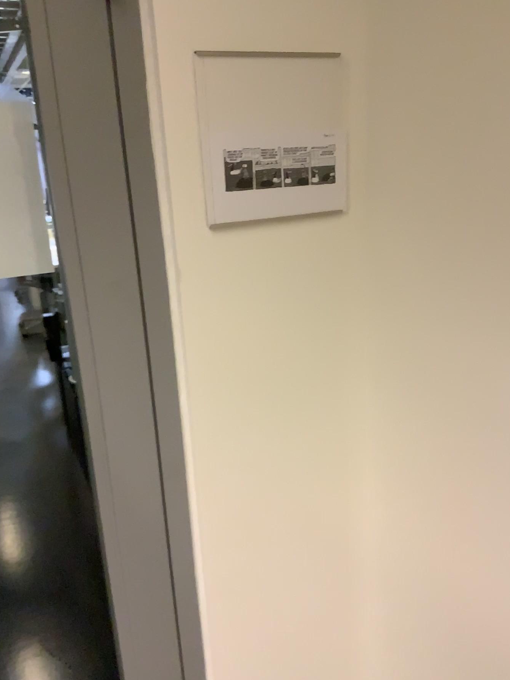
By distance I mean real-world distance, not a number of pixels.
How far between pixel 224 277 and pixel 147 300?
0.36 feet

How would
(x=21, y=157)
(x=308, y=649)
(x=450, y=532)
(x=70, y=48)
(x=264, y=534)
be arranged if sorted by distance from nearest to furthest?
(x=70, y=48) → (x=21, y=157) → (x=450, y=532) → (x=264, y=534) → (x=308, y=649)

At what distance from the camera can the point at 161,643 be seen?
0.98 meters

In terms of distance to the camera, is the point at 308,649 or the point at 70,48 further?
the point at 308,649

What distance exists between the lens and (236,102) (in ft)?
2.59

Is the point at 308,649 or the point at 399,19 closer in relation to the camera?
the point at 399,19

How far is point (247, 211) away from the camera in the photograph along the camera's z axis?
834mm

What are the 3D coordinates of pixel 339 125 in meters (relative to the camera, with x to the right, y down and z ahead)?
(0.12, -0.31, 0.87)

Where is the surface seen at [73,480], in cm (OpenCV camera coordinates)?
(-92, 71, 314)

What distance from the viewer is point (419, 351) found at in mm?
860

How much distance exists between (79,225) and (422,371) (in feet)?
1.65

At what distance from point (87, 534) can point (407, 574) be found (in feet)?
6.50

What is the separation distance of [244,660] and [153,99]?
2.92ft

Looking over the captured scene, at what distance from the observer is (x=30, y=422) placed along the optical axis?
12.6 feet

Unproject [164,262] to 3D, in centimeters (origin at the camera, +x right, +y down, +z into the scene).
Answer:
(-12, -10, 82)

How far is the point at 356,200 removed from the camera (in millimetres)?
906

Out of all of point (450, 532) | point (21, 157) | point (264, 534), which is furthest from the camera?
point (264, 534)

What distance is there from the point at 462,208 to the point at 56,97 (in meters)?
0.50

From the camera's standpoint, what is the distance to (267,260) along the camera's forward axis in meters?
0.87

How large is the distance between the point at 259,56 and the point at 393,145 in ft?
0.70

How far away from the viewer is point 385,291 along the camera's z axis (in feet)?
2.98

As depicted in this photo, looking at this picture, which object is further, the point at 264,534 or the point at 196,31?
the point at 264,534

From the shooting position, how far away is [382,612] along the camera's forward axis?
3.53ft
